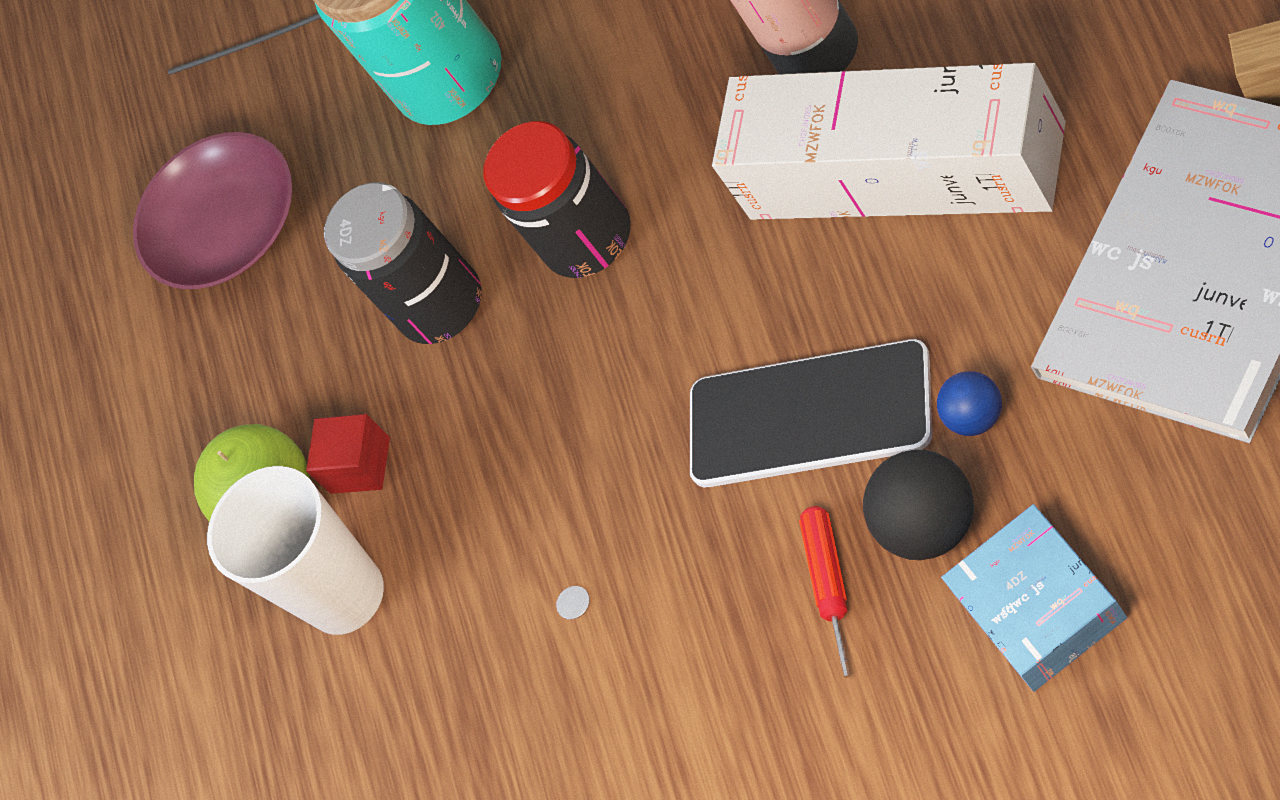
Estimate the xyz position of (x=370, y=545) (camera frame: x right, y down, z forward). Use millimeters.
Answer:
(-177, 96, 2172)

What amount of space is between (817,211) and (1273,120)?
0.983 feet

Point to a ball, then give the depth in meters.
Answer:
(969, 403), 2.005 meters

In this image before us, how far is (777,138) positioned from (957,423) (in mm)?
228

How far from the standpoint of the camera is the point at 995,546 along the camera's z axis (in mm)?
1966

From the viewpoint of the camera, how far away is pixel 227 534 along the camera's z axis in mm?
2096

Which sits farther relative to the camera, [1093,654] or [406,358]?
[406,358]

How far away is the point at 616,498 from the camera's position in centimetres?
211.6

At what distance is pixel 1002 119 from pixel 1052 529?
266 mm

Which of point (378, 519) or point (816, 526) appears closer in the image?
point (816, 526)

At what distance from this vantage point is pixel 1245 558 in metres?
1.93

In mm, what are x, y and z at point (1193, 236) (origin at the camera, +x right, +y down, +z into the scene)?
(338, -100, 2021)

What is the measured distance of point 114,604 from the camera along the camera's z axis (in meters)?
2.23

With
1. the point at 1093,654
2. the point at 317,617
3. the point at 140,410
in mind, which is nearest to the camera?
the point at 1093,654

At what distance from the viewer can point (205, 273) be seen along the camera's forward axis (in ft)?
7.61

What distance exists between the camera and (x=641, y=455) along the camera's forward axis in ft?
6.97

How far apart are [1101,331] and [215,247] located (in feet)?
2.18

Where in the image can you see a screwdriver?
(825, 572)

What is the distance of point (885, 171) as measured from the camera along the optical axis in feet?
6.82
